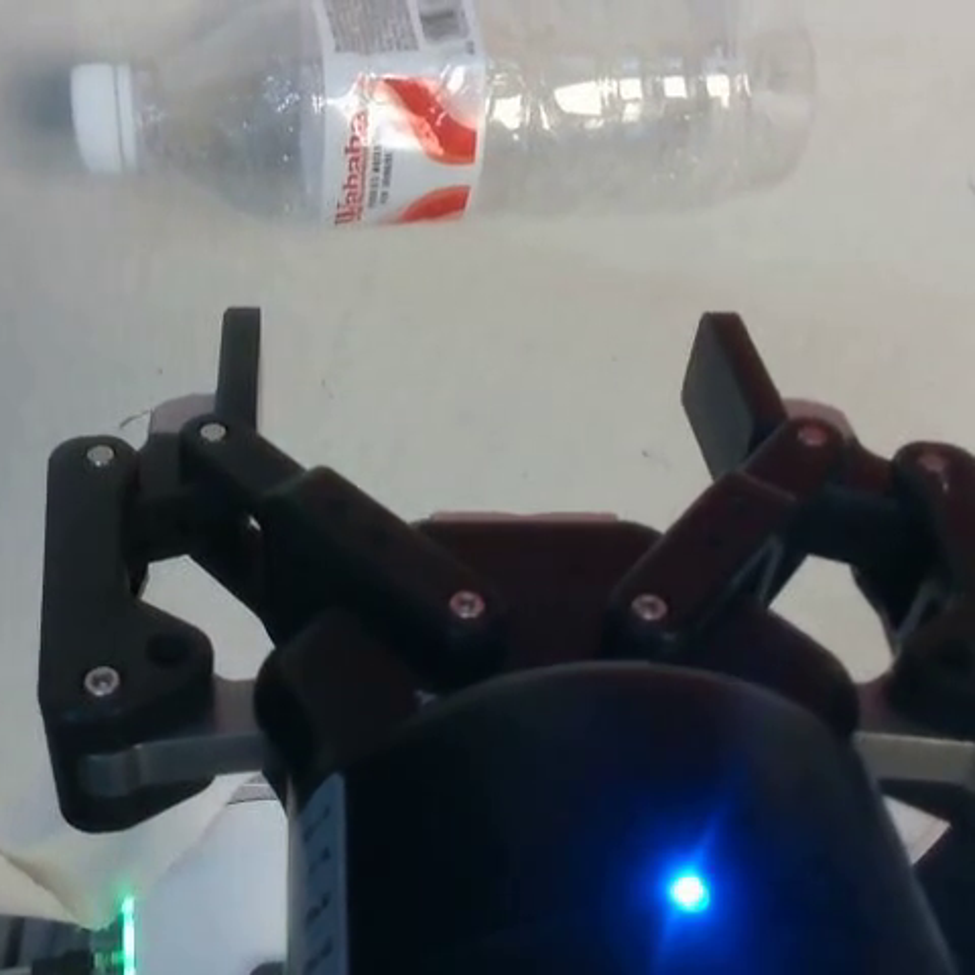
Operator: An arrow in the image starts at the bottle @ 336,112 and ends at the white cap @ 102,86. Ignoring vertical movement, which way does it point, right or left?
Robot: left
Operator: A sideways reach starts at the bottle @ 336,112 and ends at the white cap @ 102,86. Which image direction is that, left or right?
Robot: left
